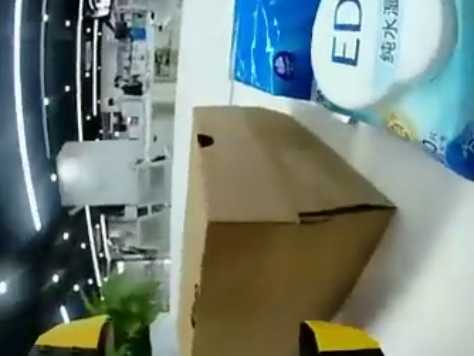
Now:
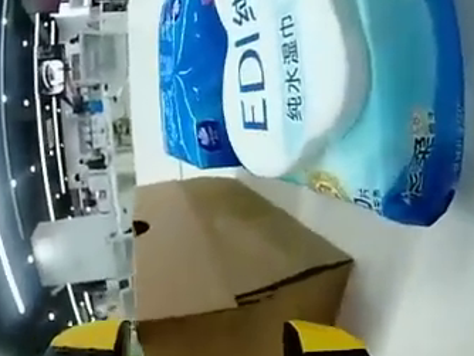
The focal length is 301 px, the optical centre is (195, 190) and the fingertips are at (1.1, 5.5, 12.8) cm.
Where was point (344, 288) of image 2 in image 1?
[382, 235]
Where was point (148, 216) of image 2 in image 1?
[211, 131]
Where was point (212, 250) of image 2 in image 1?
[277, 168]
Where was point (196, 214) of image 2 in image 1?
[256, 136]
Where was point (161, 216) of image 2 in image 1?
[223, 133]
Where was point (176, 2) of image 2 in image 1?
out of view
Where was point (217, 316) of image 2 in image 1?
[274, 229]
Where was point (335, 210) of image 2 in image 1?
[388, 156]
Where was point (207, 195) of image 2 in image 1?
[265, 122]
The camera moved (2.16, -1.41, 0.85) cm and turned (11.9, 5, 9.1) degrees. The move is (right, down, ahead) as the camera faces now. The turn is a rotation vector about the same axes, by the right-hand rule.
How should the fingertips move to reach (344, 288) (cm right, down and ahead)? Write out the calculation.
Match in image 1: (382, 235)
Lens distortion: too large to triangulate
Depth by eye ~ 14.7 cm
Right of the camera ~ 8.3 cm
Down from the camera ~ 5.5 cm
Offset = (right, down, depth) - fingertips = (8.3, 5.5, 14.7) - (1.1, 5.5, 12.8) = (7.2, 0.0, 1.9) cm
Between the fingers? no
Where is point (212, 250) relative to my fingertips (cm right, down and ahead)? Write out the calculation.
Match in image 1: (277, 168)
Lens distortion: small
Corrected for the turn = (277, 168) rotated by (-11.9, -5, -9.1) degrees = (250, 220)
Shift in x = 250 - 212 = 38 px
Pixels from centre = 250 - 195 = 55 px
Depth = (focal length * move right - pixels from centre * move ahead) / shift = (301 * 2.16 - 55 * 0.85) / 38 = (650.16 - 46.75) / 38 = 603.41 / 38 = 15.9 cm
Right of the camera = (x - centre x) * depth / focal length = (212 - 195) * 15.9 / 301 = 0.9 cm
Down from the camera = (y - centre y) * depth / focal length = (250 - 190) * 15.9 / 301 = 3.2 cm
Offset = (right, down, depth) - fingertips = (0.9, 3.2, 15.9) - (1.1, 5.5, 12.8) = (-0.2, -2.3, 3.1) cm
Between the fingers? no
